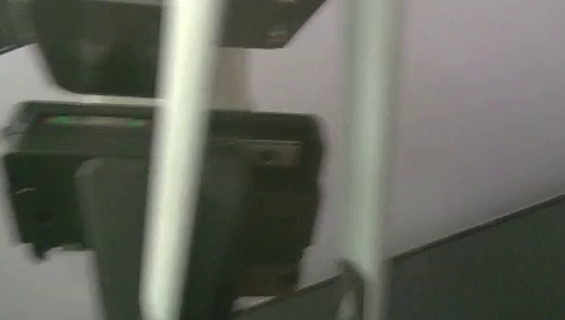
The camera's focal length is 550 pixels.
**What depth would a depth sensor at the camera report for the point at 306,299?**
~0.694 m

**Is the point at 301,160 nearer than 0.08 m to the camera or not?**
no

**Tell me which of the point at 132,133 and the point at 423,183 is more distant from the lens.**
the point at 423,183

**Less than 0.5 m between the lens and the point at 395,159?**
no

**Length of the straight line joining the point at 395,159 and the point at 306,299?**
~0.216 m

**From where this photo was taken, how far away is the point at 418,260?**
~0.695 m

